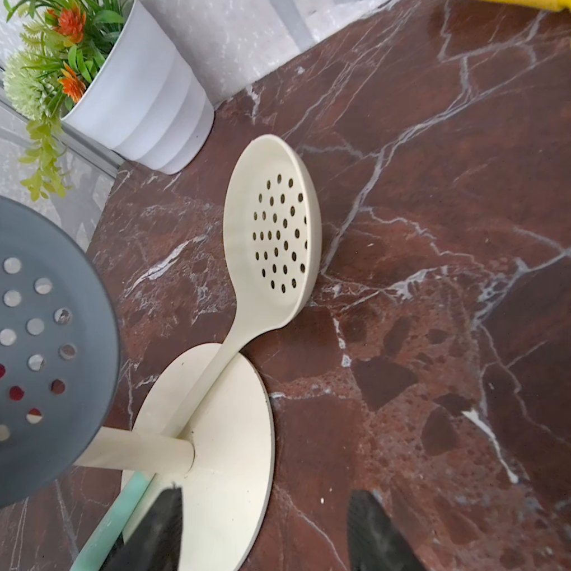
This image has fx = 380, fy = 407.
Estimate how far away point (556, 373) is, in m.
0.14
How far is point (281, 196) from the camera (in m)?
0.22
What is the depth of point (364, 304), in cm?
19.9
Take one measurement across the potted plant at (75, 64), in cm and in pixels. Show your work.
Real span ≈ 16.7 cm
Edge pixels: (4, 78), (175, 47)
Span in pixels = √((175 − 4)² + (78 − 47)²) = 174 px
